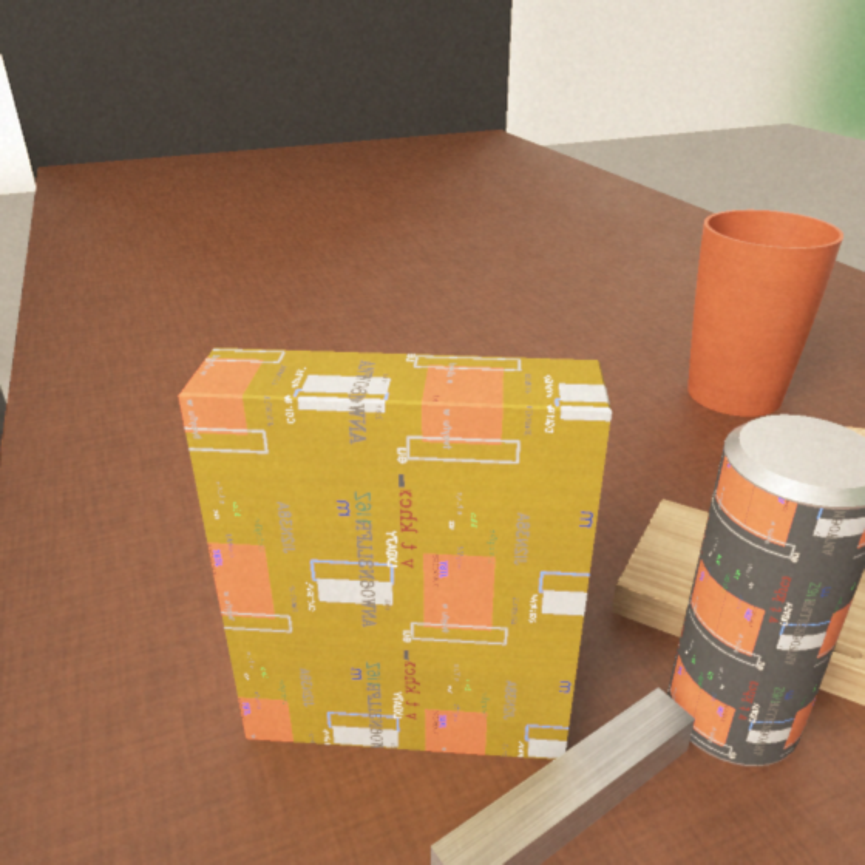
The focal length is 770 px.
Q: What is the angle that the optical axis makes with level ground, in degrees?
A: 31°
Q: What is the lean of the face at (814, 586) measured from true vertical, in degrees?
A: 0°
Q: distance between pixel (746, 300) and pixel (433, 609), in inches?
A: 13.1 in
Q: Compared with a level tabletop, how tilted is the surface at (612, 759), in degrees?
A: 0°
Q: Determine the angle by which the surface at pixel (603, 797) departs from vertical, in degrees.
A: 1°
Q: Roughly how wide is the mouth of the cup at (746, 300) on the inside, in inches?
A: 3.2 in
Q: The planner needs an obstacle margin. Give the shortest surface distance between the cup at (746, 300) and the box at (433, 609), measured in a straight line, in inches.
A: 10.9 in
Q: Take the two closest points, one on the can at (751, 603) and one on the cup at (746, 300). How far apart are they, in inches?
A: 9.1 in
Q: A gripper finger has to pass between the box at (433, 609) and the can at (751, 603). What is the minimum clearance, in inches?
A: 1.8 in
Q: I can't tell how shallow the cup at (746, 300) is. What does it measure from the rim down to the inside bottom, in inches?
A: 4.6 in
